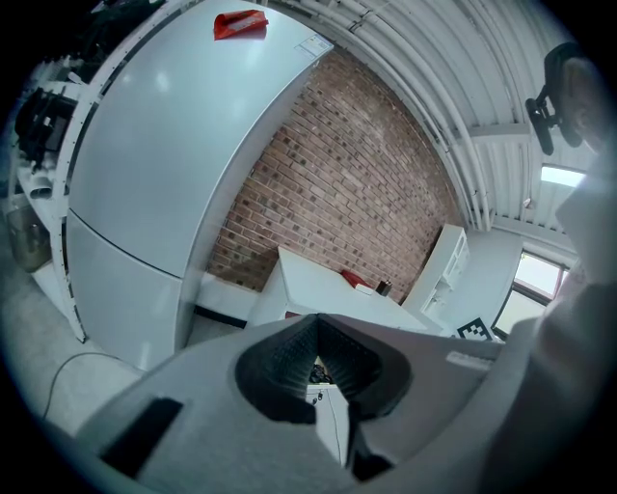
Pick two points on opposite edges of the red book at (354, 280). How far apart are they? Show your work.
True span ≈ 29.4 cm
Endpoints: (342, 270), (370, 294)
Span in the image = sqrt((370 - 342)^2 + (294 - 270)^2) = 37 px
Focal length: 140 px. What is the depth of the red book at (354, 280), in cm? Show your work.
Distance = focal length * true span / span in the image = 140 * 29.4 / 37 = 111.2 cm
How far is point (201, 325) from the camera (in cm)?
80.3
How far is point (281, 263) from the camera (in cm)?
72.2
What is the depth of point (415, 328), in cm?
83.0
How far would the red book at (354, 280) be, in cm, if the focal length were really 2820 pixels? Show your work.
Distance = focal length * true span / span in the image = 2820 * 29.4 / 37 = 2240.8 cm
